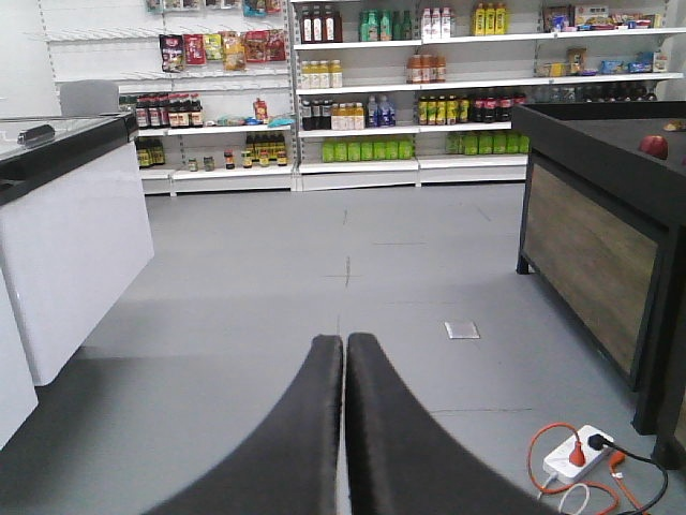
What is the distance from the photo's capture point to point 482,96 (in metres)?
3.978

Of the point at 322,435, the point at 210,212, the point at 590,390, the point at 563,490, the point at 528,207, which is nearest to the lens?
the point at 322,435

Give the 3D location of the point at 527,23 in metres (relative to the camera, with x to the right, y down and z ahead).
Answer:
(1.370, -1.588, 3.892)

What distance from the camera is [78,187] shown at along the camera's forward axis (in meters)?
1.403

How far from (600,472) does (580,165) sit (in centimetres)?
84.9

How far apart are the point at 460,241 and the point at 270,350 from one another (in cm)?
135.7

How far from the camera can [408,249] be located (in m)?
2.790

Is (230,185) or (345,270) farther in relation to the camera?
(230,185)

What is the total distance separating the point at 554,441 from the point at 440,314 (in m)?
0.755

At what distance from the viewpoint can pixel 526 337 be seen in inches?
76.06

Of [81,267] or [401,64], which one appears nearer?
[81,267]

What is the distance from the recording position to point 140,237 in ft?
6.029

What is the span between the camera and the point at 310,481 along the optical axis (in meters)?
0.065

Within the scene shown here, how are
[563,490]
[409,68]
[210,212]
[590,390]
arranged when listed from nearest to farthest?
[563,490] < [590,390] < [210,212] < [409,68]

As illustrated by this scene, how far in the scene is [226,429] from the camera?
1.550 meters

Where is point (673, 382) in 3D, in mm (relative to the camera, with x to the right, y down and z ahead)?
(781, 331, 1249)

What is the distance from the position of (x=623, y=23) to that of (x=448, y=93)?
1.265 metres

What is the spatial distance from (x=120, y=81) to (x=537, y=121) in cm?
330.9

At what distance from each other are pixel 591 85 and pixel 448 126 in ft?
3.569

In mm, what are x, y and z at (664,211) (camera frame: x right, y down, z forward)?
(714, -64, 1176)

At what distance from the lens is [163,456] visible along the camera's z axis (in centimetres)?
146.5

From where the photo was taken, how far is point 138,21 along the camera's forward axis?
13.013 feet
